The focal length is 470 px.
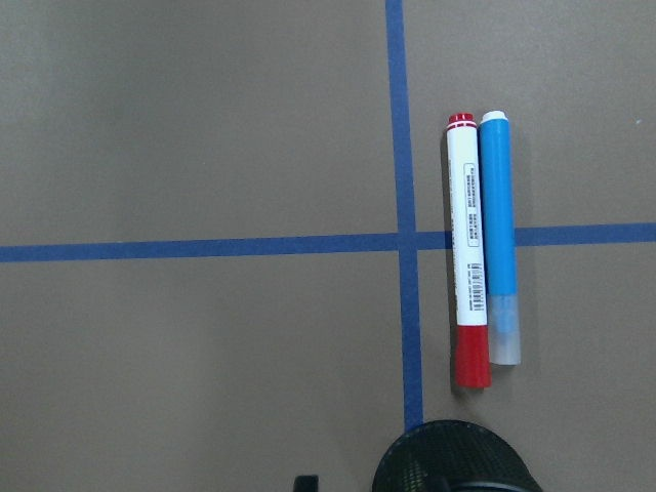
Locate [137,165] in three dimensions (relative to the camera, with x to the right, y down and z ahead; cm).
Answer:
(-11.8, -4.9, 29.2)

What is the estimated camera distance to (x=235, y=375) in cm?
26.8

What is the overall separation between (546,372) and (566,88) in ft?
0.51

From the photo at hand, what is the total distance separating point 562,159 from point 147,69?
254 millimetres

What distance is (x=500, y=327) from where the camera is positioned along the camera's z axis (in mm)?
243

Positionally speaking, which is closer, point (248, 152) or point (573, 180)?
point (573, 180)

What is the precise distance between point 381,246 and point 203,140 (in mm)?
126

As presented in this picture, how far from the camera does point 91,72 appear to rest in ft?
1.00

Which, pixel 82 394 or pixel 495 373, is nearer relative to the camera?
pixel 495 373

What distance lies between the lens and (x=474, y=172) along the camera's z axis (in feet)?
0.82

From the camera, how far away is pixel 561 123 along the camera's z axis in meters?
0.26

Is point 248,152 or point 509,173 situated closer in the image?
point 509,173

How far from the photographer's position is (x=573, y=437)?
0.24 meters

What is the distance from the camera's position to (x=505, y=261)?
0.24 m

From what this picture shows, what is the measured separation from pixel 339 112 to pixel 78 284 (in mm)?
189

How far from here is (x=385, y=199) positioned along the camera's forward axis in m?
0.27

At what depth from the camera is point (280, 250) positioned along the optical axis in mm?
273

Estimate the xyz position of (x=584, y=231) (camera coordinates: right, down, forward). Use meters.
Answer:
(0.137, -0.007, 0.252)

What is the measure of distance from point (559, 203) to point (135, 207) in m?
0.24

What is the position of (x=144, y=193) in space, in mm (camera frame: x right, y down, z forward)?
(-113, -31, 289)

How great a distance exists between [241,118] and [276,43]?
0.167ft
